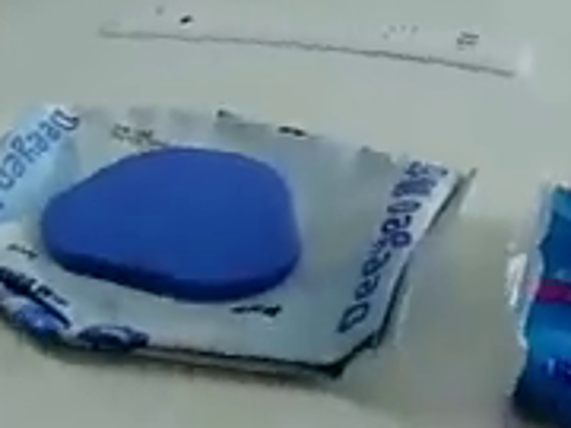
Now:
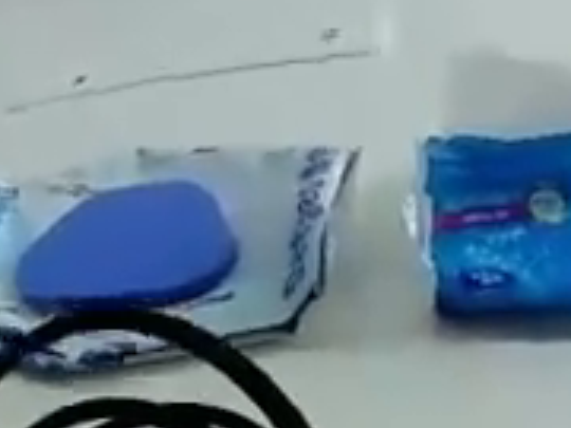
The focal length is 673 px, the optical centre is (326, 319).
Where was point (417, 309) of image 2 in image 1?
[490, 389]
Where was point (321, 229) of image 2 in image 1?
[403, 262]
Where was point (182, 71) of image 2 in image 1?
[296, 38]
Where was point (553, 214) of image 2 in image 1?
out of view
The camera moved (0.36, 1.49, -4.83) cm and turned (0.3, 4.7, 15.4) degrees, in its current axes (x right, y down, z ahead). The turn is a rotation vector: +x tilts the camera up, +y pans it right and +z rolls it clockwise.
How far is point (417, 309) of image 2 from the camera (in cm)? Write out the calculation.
In image 1: (490, 389)
Lens distortion: small
Without the rotation = (490, 389) rotated by (-0.3, -4.7, -15.4) degrees = (446, 353)
Shift in y = 353 - 309 = 44 px
Pixels from centre = 353 - 319 = 34 px
Depth = (focal length × move down - pixels from centre × move ahead) / shift = (673 × 1.49 - 34 × (-4.83)) / 44 = (1002.77 - (-164.22)) / 44 = 1166.99 / 44 = 26.5 cm
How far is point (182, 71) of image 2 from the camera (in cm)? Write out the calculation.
In image 1: (296, 38)
Lens distortion: too large to triangulate
Depth by eye ≈ 46.0 cm
